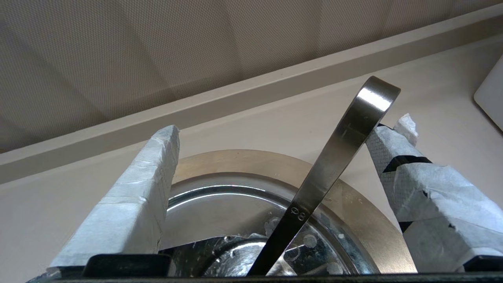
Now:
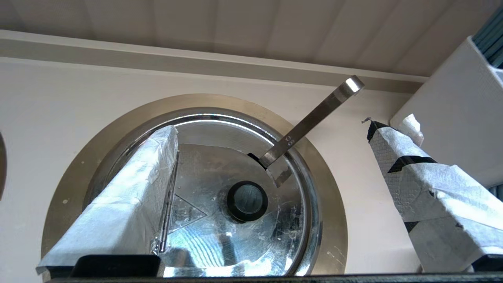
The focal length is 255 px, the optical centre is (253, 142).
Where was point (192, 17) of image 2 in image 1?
[120, 71]
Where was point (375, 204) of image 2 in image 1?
out of view
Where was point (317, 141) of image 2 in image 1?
[359, 178]
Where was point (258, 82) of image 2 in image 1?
[247, 114]
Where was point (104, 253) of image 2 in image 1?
on the gripper
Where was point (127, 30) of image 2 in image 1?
[60, 117]
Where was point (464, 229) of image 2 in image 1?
on the gripper
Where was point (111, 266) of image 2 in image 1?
on the gripper
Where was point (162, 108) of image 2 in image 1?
hidden
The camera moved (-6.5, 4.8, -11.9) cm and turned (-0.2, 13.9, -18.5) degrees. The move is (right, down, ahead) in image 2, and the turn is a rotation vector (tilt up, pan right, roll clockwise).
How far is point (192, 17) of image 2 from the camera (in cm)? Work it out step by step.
Match in image 1: (120, 71)
Lens distortion: small
Without the rotation = (120, 71) rotated by (0.2, -13.9, 18.5) degrees = (66, 2)
Shift in x = 66 − 192 = -126 px
Pixels from centre = 66 − 253 = -187 px
Depth = (focal length × move right − pixels from centre × move ahead) / shift = (255 × (-6.5) − (-187) × (-11.9)) / (-126) = (-1657.5 − 2225.3) / (-126) = -3882.8 / (-126) = 30.8 cm
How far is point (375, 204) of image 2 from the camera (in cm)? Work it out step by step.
Match in image 1: out of view, so can't triangulate
Depth by eye ≈ 30.8 cm
